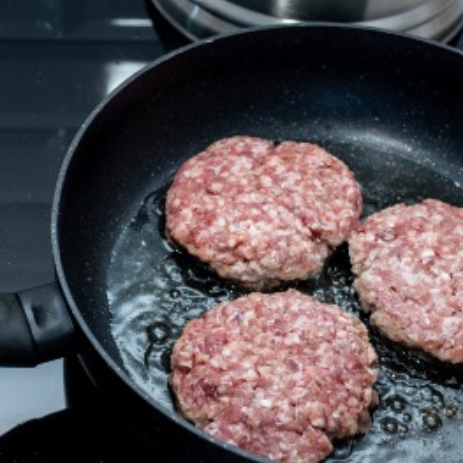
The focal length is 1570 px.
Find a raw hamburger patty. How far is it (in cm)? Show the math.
Position in the image: (275, 375)
Opposite edges: (171, 361), (374, 389)
Apparent size = sqrt((374 - 171)^2 + (389 - 361)^2) = 205 px
Actual size ≈ 9.2 cm
Distance from the camera = focal length * actual size / apparent size = 1570 * 9.2 / 205 = 70.5 cm
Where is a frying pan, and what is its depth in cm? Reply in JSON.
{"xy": [136, 157], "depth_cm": 81.4}
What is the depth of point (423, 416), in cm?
71.8
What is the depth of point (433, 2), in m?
0.84
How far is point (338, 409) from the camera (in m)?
0.70
